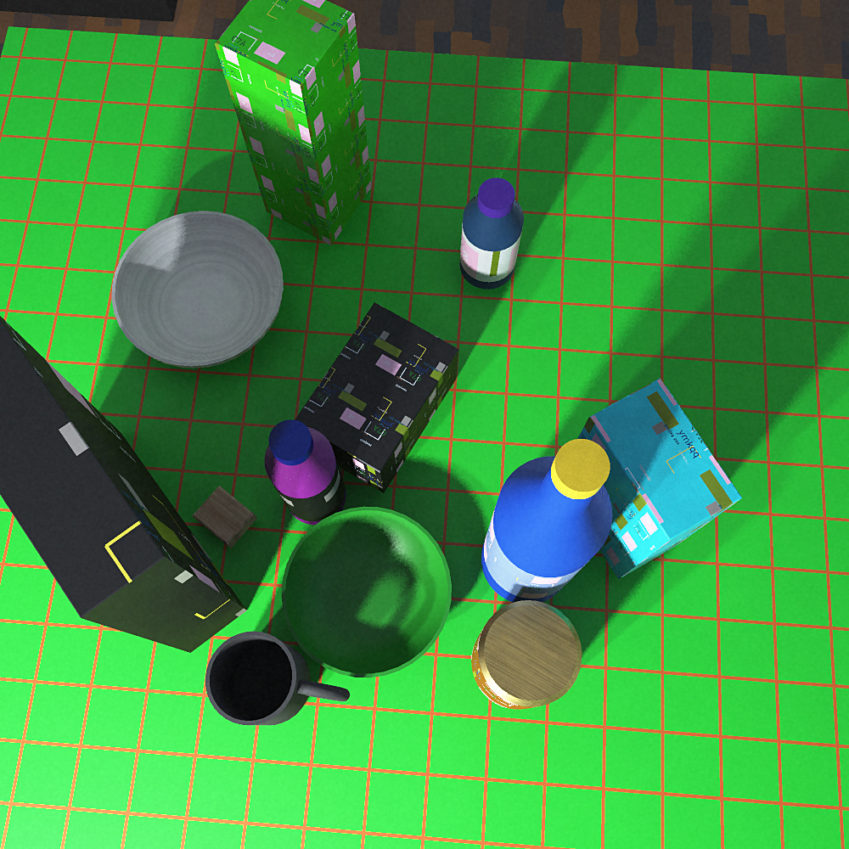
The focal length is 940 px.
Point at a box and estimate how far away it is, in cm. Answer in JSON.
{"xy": [300, 109], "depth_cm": 69.5}
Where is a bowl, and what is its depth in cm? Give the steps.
Location: (366, 592)
Edges: (366, 507), (366, 677)
Size in the image = 677 - 507 = 170 px
True size ≈ 13.6 cm
Depth = focal length * true size / size in the image = 940 * 13.6 / 170 = 75.2 cm
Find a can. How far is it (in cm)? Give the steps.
Location: (526, 655)
Edges: (482, 629), (572, 683)
Size in the image = sqrt((572 - 482)^2 + (683 - 629)^2) = 105 px
True size ≈ 7.3 cm
Depth = focal length * true size / size in the image = 940 * 7.3 / 105 = 65.4 cm
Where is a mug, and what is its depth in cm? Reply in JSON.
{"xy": [261, 681], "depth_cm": 76.2}
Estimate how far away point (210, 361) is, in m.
0.808
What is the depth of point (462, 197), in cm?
90.4
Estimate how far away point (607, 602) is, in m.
0.786
